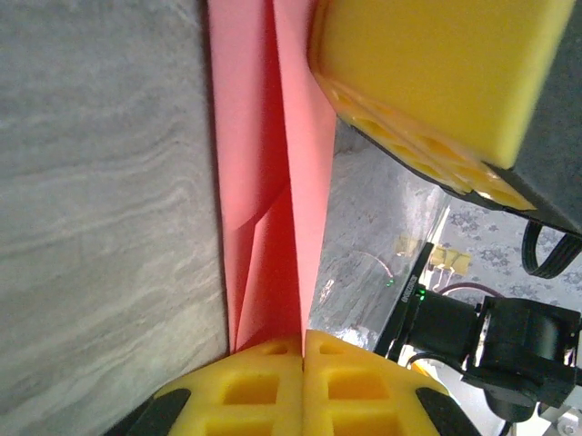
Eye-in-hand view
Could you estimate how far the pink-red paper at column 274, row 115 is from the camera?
6.6 centimeters
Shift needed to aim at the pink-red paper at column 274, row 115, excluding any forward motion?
0.5 centimeters left, 6.0 centimeters up
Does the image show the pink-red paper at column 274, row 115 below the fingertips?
no
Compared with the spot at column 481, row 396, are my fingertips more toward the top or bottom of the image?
top
